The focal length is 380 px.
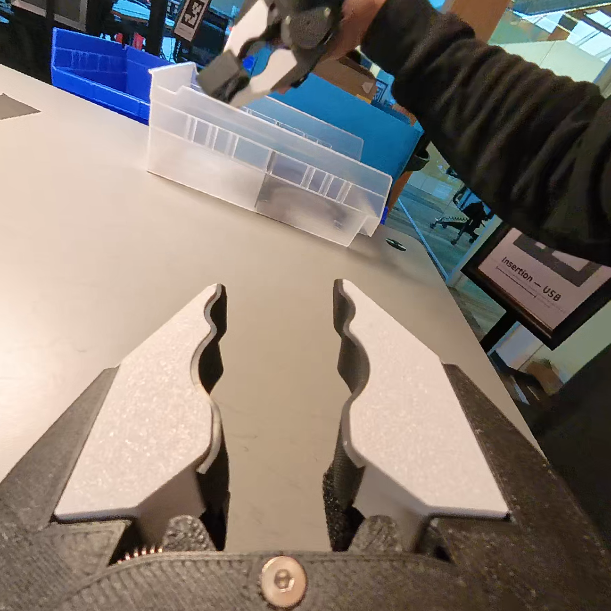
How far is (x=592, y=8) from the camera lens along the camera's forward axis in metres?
3.95

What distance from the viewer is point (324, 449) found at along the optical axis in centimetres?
22.3

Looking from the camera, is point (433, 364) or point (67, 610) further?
point (433, 364)

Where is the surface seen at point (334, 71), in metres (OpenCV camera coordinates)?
(0.062, -0.557, 0.954)

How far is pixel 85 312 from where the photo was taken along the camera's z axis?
0.23 m

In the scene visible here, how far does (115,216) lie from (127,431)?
315 millimetres

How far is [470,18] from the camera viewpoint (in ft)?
4.79

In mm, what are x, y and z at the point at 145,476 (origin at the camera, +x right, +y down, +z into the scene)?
(-29, 31, 65)

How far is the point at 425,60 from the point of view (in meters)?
0.43

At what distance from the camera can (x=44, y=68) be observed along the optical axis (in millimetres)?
1790

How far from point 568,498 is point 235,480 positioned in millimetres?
152

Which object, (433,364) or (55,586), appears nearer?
(55,586)

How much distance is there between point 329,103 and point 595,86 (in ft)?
1.67

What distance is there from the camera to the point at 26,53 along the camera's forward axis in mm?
1737

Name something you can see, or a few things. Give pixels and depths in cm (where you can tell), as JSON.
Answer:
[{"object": "clear plastic divided bin", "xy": [260, 162]}, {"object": "blue plastic bin", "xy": [94, 69]}, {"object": "black sleeve", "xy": [540, 147], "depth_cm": 41.8}]

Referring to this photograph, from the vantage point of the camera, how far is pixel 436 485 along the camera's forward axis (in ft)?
0.22

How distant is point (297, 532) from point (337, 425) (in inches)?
3.07

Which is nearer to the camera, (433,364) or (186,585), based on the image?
(186,585)
